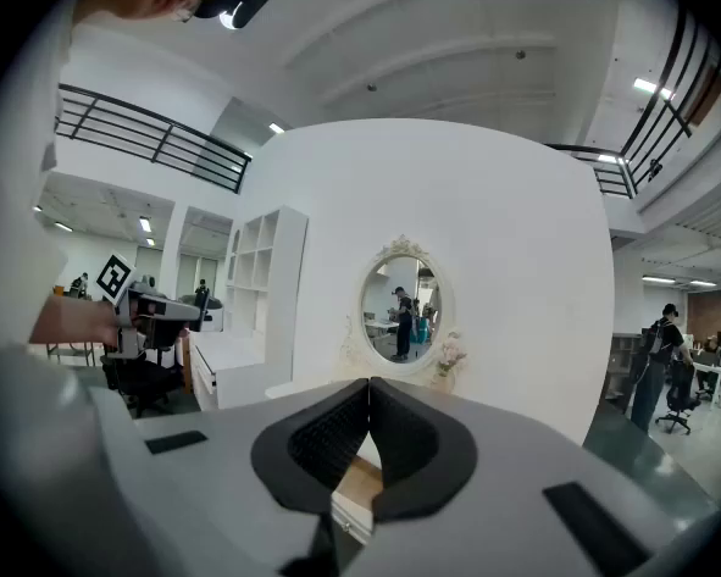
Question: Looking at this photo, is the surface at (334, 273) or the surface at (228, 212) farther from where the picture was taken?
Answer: surface at (228, 212)

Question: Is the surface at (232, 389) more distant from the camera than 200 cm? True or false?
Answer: false

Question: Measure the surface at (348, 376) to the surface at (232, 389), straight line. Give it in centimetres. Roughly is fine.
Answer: 81

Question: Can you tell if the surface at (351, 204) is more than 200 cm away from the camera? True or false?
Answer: false

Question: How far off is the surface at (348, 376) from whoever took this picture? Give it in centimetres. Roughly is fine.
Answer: 104

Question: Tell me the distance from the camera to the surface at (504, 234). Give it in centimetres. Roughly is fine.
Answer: 73

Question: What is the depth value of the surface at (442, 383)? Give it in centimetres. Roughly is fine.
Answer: 74

